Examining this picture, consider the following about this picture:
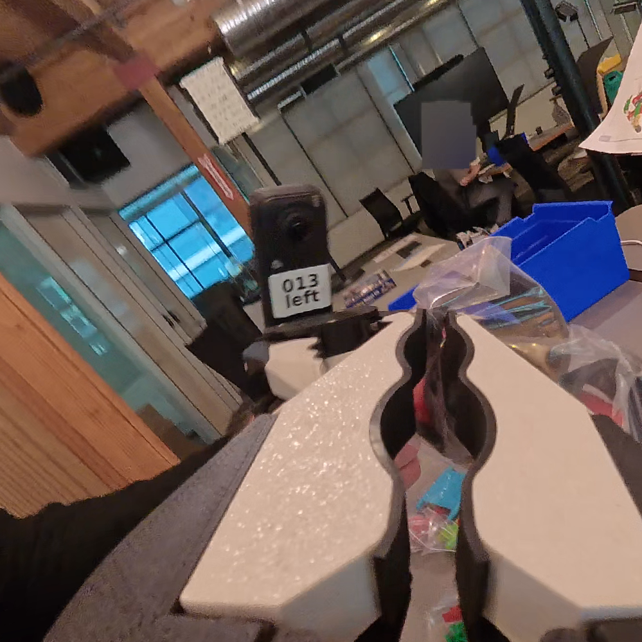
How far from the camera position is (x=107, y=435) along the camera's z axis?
0.823 m

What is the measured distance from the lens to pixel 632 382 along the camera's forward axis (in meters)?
0.131

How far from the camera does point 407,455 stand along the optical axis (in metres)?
0.557

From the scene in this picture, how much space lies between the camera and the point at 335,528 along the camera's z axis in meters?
0.072

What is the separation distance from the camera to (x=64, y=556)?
1.377ft

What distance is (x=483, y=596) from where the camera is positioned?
0.067 m

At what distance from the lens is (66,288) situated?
457.6cm

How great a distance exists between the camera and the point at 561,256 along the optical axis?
571mm
